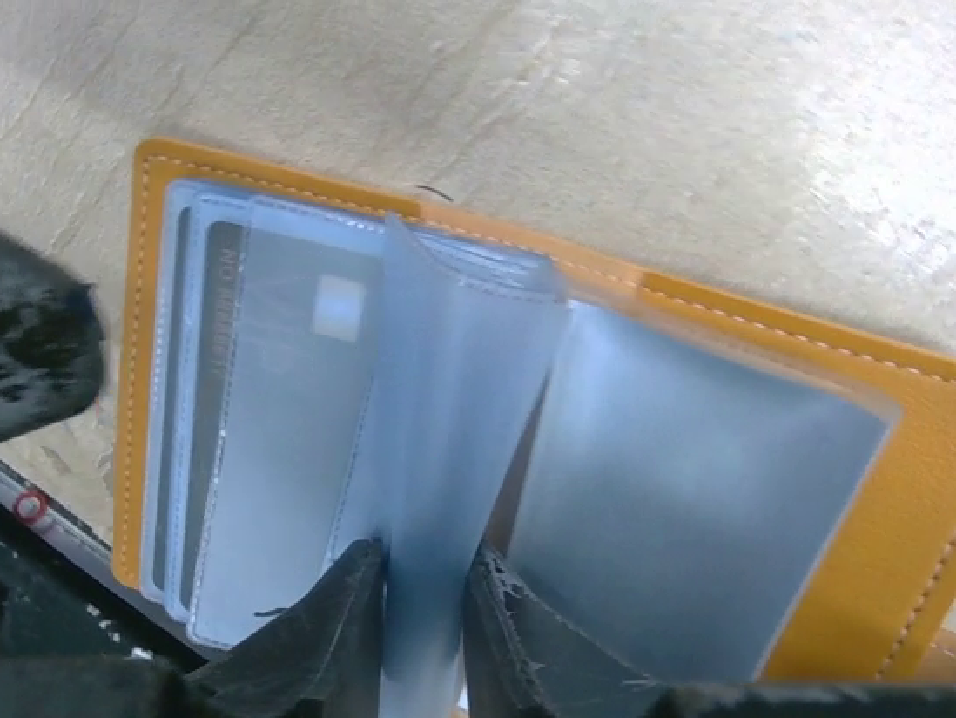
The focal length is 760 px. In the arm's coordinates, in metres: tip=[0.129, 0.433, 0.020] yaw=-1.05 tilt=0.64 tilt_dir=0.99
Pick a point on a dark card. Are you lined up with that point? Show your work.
Dark card: at (218, 298)
Where the gripper would land, going straight down: (441, 541)
Gap right in the image ≈ -0.041 m
Gap up in the image ≈ 0.050 m
Image right, in the arm's axes = (cos(yaw), sin(yaw)) = (cos(-1.05), sin(-1.05)) = (0.498, -0.867)
Image up, in the arm's axes = (-sin(yaw), cos(yaw)) = (0.867, 0.498)
Move = gap right · image right + gap up · image up = -0.041 · (0.498, -0.867) + 0.050 · (0.867, 0.498) = (0.023, 0.060) m
Target = tip + move = (0.129, 0.433) + (0.023, 0.060) = (0.152, 0.493) m
Length of the move = √(0.023² + 0.060²) = 0.064 m
Lined up (within 0.02 m)? 0.064 ≥ 0.02, so no
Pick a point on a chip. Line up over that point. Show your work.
Chip: at (329, 314)
Where the gripper would land, going straight down: (441, 541)
Gap right in the image ≈ -0.017 m
Gap up in the image ≈ 0.048 m
Image right, in the arm's axes = (cos(yaw), sin(yaw)) = (cos(-1.05), sin(-1.05)) = (0.498, -0.867)
Image up, in the arm's axes = (-sin(yaw), cos(yaw)) = (0.867, 0.498)
Move = gap right · image right + gap up · image up = -0.017 · (0.498, -0.867) + 0.048 · (0.867, 0.498) = (0.033, 0.039) m
Target = tip + move = (0.129, 0.433) + (0.033, 0.039) = (0.162, 0.472) m
Length of the move = √(0.033² + 0.039²) = 0.051 m
Lined up before moving (within 0.02 m)? 0.051 ≥ 0.02, so no
